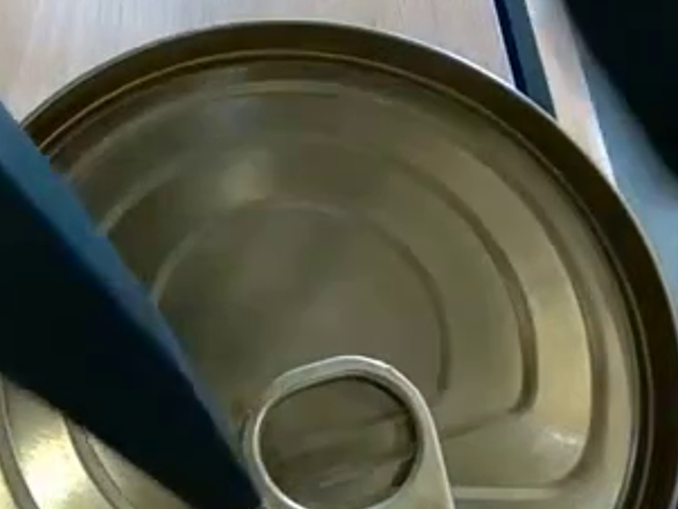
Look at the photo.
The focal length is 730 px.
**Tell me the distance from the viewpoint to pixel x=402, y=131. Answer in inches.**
3.5 in

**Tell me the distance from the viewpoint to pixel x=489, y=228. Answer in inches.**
3.4 in

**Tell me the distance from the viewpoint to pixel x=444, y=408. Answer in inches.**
3.2 in

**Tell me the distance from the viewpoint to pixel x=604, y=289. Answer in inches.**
3.4 in

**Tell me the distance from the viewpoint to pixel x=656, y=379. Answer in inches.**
3.3 in

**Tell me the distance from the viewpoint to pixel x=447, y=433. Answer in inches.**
3.1 in

